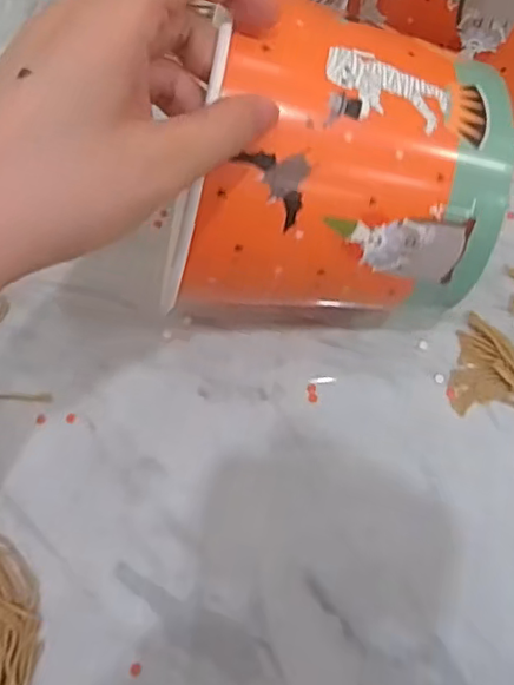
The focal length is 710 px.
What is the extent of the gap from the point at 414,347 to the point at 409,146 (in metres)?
0.148

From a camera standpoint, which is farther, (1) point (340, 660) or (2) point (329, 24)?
(1) point (340, 660)

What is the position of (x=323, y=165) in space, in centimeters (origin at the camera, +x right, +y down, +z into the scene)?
(2.6, -7.0, 27.4)

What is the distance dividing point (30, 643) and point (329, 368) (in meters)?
0.185

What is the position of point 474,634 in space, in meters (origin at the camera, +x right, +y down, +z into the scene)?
(0.105, 0.134, 0.366)

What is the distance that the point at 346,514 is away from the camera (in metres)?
0.382

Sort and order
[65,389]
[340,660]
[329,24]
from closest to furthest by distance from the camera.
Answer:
[329,24]
[340,660]
[65,389]

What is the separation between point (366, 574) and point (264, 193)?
0.202 m

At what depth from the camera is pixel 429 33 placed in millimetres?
354

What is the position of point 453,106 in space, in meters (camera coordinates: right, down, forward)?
(0.085, -0.101, 0.286)

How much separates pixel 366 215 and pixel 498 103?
0.083 metres

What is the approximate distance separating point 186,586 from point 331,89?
245 millimetres

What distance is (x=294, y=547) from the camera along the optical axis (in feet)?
1.247

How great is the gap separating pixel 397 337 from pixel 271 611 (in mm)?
147

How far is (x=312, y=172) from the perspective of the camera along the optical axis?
0.899 feet

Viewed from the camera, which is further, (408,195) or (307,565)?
(307,565)

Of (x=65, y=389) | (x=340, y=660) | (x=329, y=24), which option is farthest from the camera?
(x=65, y=389)

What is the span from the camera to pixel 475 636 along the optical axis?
366 millimetres

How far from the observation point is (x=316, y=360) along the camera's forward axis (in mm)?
402

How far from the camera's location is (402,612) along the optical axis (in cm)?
37.1

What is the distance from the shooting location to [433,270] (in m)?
0.314

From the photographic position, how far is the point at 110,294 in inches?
16.73
